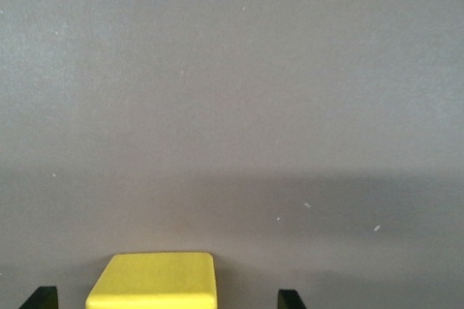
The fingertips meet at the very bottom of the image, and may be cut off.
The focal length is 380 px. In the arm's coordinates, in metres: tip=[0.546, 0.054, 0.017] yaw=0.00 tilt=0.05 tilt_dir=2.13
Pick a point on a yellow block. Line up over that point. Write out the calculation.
Yellow block: at (151, 303)
Going straight down, the gripper lands at: (171, 298)
Gap right in the image ≈ -0.006 m
Gap up in the image ≈ 0.007 m
Image right, in the arm's axes = (cos(yaw), sin(yaw)) = (cos(0.00), sin(0.00)) = (1.000, 0.000)
Image up, in the arm's axes = (-sin(yaw), cos(yaw)) = (0.000, 1.000)
Move = gap right * image right + gap up * image up = -0.006 * (1.000, 0.000) + 0.007 * (0.000, 1.000) = (-0.006, 0.007) m
Goal = tip + move = (0.546, 0.054) + (-0.006, 0.007) = (0.540, 0.061) m
Distance to move = sqrt((-0.006)^2 + 0.007^2) = 0.009 m
Lined up before the move (within 0.02 m)? 0.009 < 0.02, so yes
